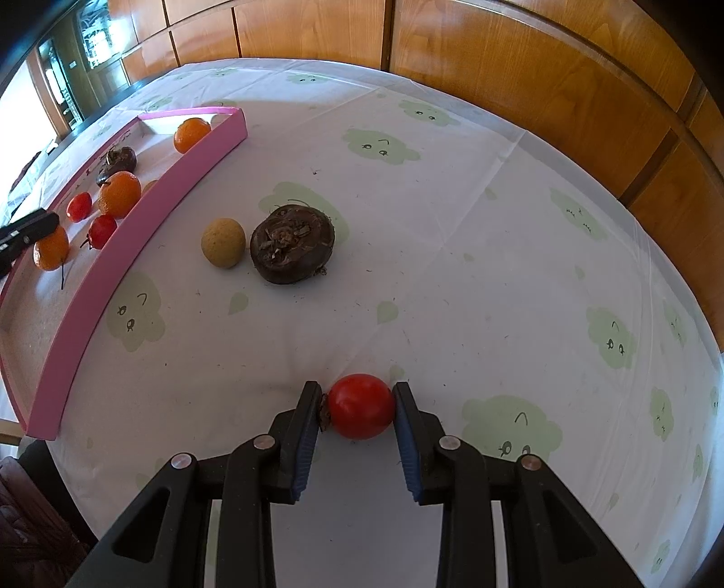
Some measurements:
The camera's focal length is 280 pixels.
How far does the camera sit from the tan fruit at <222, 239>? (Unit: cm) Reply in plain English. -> Around 13.0 cm.
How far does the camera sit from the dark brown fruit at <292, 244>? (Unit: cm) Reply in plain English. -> Around 12.8 cm.
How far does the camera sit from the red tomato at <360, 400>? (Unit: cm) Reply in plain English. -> Around 10.4 cm.
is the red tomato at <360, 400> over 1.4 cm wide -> Yes
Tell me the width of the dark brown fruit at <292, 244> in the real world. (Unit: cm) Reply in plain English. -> Around 4.4 cm, I'd say.
